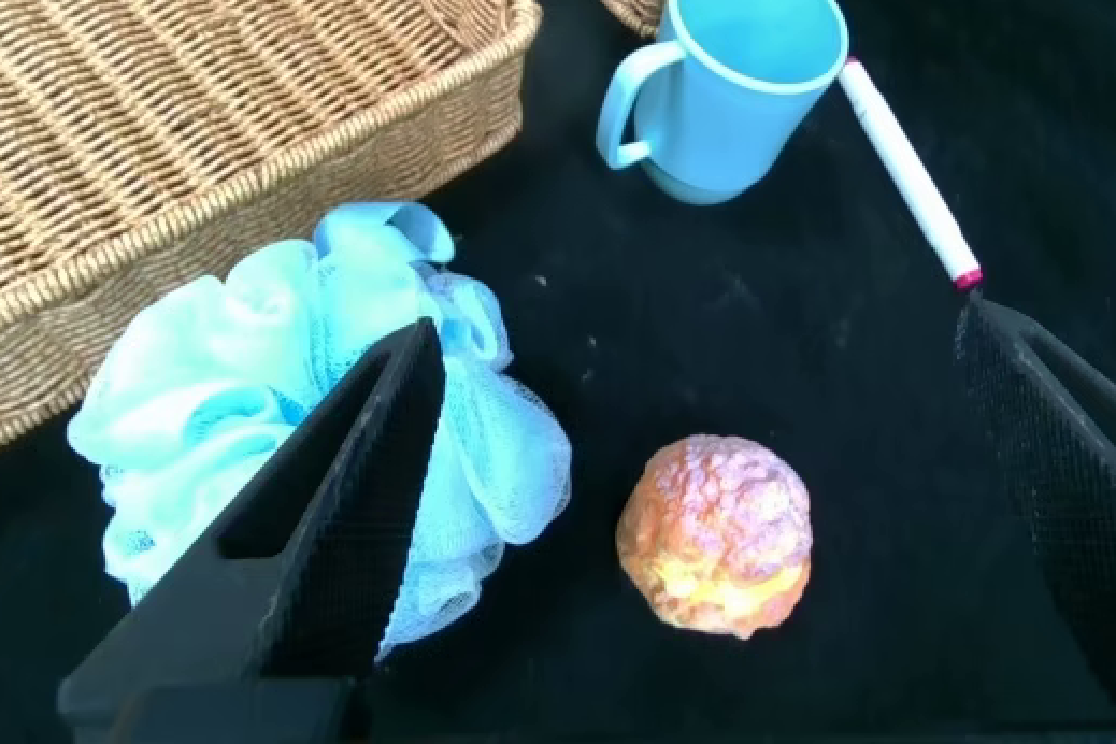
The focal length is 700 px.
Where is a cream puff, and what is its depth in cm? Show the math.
Position in the image: (714, 534)
Edge pixels: (702, 630), (729, 436)
Size in pixels = √((729 − 702)² + (630 − 436)²) = 196 px
Physical size ≈ 7.3 cm
Depth = focal length × physical size / size in pixels = 700 × 7.3 / 196 = 26.1 cm
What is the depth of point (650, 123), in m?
0.314
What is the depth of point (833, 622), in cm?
29.0
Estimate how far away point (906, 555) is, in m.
0.309
